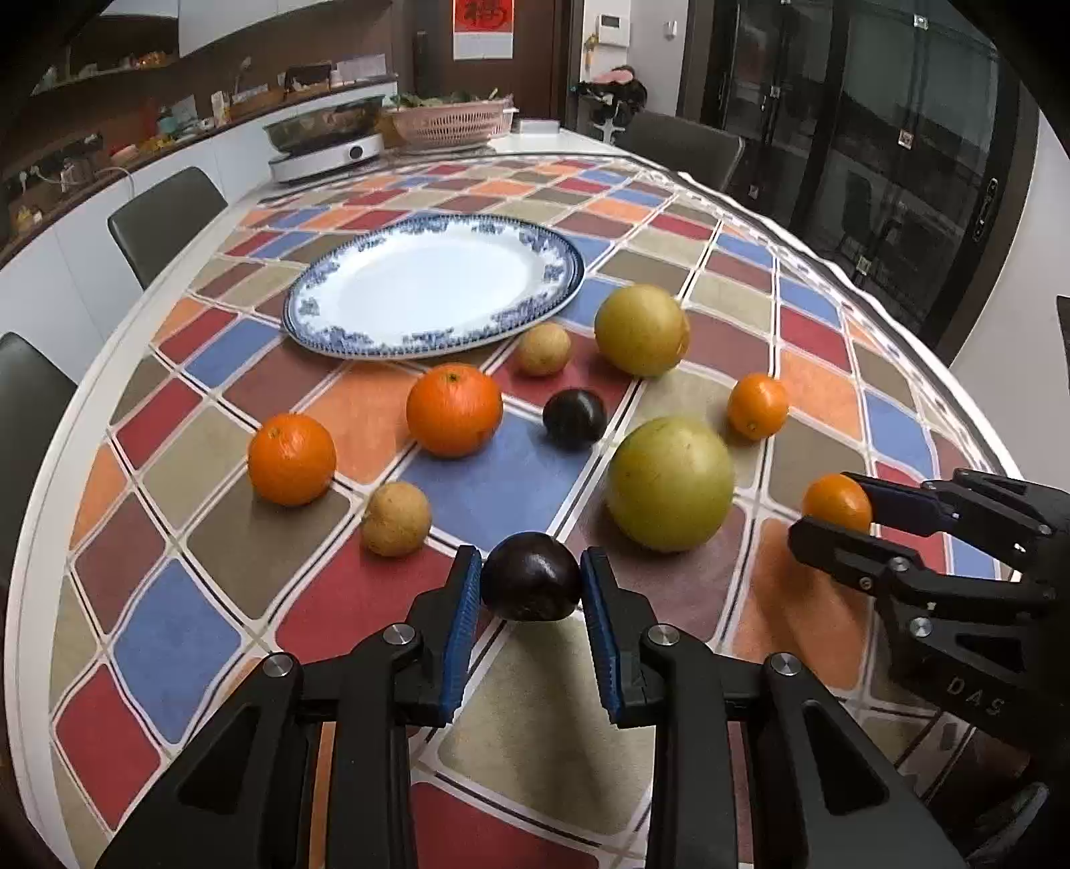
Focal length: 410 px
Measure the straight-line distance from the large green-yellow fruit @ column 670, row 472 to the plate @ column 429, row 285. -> 22.0 cm
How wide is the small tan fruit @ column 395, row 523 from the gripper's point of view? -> 2.3 cm
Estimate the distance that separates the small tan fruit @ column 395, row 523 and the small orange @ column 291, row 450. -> 5.4 cm
